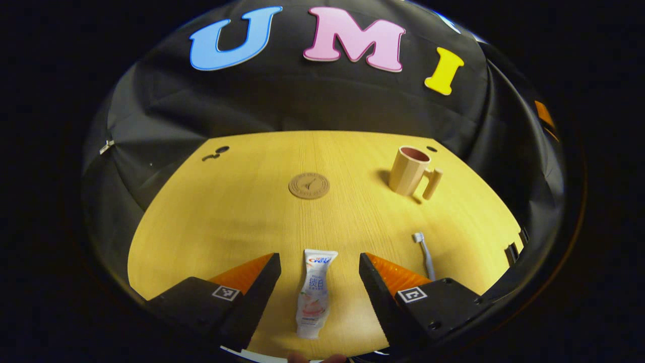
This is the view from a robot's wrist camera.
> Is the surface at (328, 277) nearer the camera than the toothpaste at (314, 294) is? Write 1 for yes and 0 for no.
0
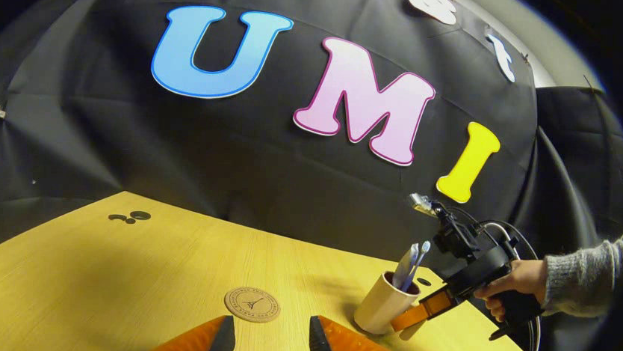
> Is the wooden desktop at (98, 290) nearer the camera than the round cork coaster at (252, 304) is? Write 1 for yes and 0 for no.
1
